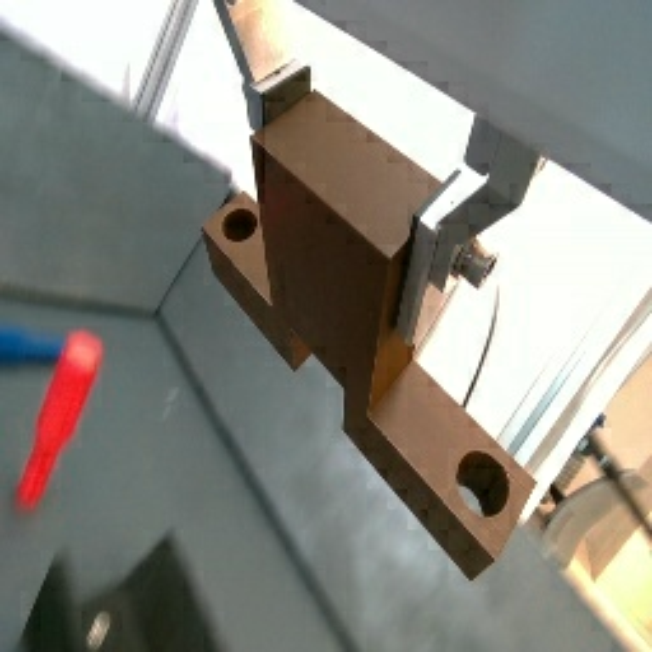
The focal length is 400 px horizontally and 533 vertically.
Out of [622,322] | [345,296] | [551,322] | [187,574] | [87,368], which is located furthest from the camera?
[551,322]

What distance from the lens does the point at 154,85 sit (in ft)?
2.645

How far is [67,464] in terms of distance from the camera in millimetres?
320

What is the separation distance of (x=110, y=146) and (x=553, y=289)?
56.4 cm

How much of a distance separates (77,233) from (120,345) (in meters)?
0.110

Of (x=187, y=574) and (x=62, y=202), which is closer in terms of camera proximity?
(x=187, y=574)

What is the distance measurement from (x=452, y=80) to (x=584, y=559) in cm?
307.9

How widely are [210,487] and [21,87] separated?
0.371m

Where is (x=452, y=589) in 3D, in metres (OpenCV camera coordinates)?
(0.133, 0.194, 0.393)

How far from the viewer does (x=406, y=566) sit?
40.2 cm

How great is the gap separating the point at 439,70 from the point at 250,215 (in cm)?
16.5

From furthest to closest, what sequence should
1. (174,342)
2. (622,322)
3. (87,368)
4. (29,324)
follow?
1. (174,342)
2. (622,322)
3. (29,324)
4. (87,368)

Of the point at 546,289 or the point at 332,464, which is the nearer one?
the point at 332,464

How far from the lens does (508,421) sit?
1.616 ft

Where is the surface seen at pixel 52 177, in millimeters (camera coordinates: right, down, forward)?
(-295, -126, 438)

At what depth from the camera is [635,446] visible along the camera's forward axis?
2.556m

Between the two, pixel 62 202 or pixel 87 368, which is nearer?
pixel 87 368

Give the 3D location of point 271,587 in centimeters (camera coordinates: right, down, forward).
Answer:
(-4.4, 17.9, 36.6)

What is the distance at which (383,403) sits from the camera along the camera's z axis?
6.70 inches

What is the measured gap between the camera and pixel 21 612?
0.237 m

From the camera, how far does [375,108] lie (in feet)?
2.180

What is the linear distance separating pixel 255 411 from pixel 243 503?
90 mm

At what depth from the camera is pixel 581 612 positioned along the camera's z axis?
383 millimetres
